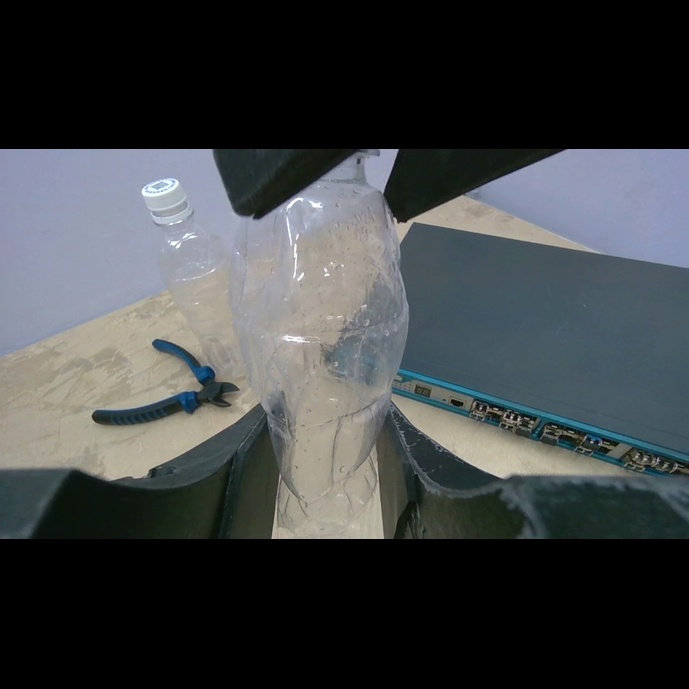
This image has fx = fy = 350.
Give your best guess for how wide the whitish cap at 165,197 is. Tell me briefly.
About 3.0 cm.
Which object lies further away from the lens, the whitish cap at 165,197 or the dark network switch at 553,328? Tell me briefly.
Probably the dark network switch.
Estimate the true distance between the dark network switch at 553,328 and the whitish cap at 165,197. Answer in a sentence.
It's about 39.3 cm.
